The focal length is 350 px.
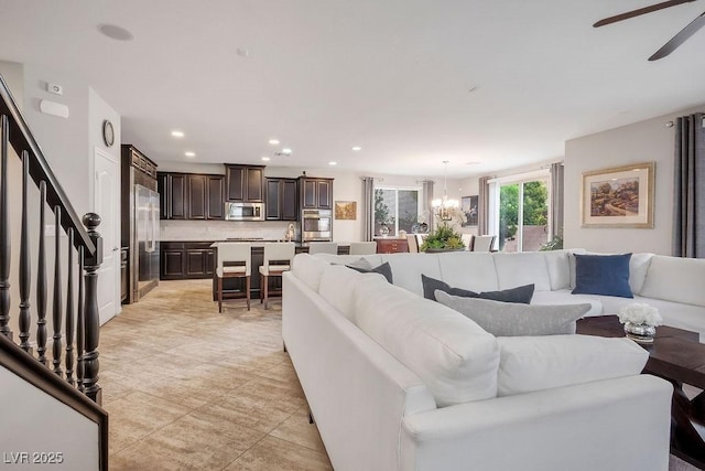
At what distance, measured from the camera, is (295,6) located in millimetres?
2324

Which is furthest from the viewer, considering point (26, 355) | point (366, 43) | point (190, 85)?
point (190, 85)

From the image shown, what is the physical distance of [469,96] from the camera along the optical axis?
3.91 meters

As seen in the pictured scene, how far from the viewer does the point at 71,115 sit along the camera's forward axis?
3607 millimetres

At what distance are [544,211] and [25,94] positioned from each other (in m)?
8.54

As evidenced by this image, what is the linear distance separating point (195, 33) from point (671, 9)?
10.9 feet

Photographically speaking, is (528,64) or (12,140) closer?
(12,140)

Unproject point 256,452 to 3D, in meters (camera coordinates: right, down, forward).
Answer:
(-0.51, 1.15, 1.86)

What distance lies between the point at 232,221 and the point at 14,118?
735cm

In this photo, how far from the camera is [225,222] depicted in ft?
27.5

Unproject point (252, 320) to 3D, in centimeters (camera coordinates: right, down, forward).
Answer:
(-127, 108, 447)

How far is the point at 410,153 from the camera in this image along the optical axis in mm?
6922

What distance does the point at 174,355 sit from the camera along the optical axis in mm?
3227

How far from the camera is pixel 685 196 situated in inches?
170

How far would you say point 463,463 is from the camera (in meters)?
0.88

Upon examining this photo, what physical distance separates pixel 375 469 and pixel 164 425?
63.9 inches

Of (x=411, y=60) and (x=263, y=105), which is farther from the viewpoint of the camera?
(x=263, y=105)

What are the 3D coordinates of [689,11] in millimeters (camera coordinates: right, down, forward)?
(2272, -1510, 2371)

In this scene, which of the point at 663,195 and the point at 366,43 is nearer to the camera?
the point at 366,43

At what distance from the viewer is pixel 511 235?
855 cm

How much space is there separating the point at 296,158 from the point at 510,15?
562 cm

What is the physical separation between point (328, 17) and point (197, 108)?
2609mm

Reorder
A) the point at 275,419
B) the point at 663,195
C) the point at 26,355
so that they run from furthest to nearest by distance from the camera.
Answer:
the point at 663,195 > the point at 275,419 > the point at 26,355
